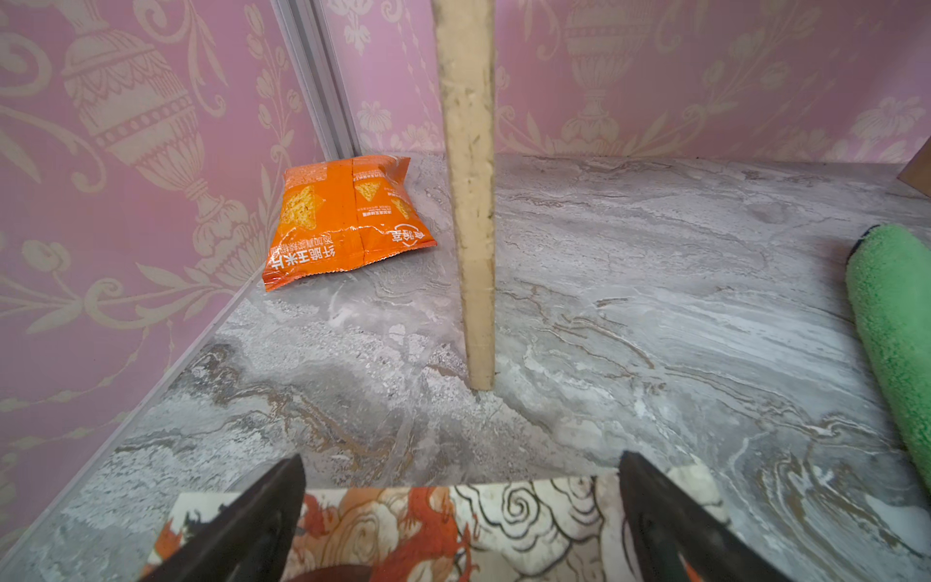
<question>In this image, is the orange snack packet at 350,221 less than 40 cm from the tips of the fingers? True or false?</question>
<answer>true</answer>
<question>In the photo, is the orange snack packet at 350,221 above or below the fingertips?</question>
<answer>above</answer>
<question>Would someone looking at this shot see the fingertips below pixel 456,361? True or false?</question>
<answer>true</answer>
